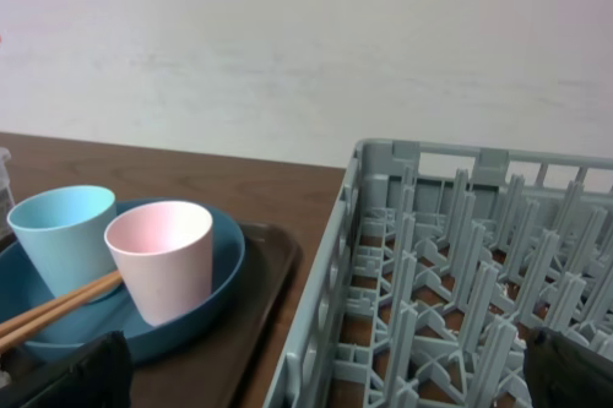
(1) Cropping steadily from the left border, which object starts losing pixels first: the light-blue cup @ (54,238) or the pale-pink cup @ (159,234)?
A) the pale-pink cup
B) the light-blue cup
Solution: B
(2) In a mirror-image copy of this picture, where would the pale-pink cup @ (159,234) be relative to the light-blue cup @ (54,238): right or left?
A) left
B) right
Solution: A
